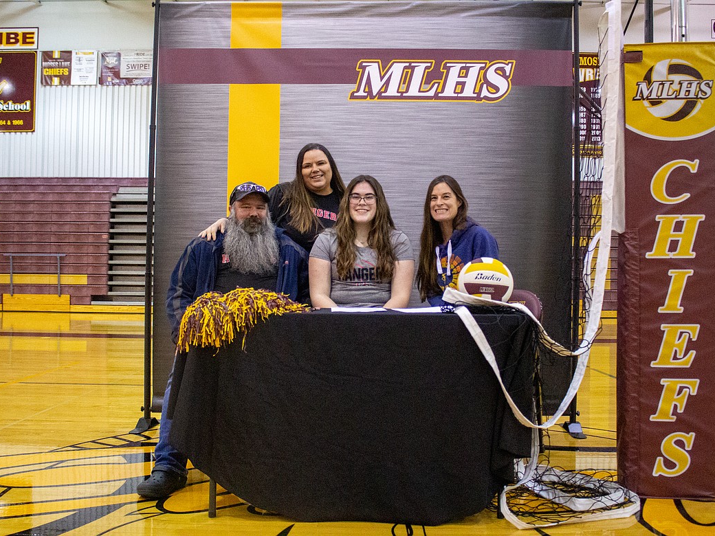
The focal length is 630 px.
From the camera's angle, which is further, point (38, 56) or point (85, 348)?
point (38, 56)

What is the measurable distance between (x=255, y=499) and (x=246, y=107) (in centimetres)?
238

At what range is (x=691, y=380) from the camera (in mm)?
2369

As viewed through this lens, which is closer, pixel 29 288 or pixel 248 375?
pixel 248 375

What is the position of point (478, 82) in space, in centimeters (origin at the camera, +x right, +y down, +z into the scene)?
(71, -110, 370)

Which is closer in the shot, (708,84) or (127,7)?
(708,84)

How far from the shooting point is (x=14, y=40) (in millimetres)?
11552

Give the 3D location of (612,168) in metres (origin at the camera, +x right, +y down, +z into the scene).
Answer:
(0.97, -0.38, 2.36)

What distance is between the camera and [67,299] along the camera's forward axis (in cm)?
1123

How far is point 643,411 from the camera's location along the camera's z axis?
7.85 feet

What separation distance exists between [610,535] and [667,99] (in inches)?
63.7

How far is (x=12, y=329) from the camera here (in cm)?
805

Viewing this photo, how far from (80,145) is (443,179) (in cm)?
1055

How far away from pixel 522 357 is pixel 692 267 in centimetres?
79

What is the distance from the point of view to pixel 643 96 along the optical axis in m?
2.43

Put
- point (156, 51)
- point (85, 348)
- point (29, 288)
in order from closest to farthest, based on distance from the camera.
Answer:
point (156, 51), point (85, 348), point (29, 288)

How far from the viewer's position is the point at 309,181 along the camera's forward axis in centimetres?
315

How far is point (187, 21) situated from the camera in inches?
147

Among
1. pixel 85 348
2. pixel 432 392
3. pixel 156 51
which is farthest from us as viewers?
pixel 85 348

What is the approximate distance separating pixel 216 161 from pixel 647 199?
2.40 metres

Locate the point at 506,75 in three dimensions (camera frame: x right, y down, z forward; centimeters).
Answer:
(87, -113, 368)

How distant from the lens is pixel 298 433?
2.15 meters

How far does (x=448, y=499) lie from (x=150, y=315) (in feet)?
7.05
